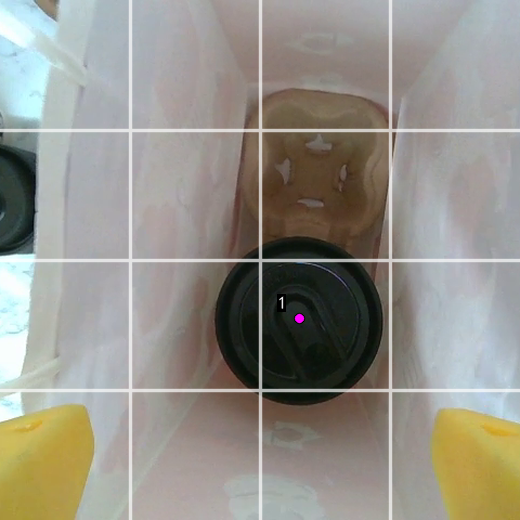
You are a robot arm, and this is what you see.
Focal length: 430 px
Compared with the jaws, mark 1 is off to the right.
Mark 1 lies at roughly 21 centimeters from the camera.
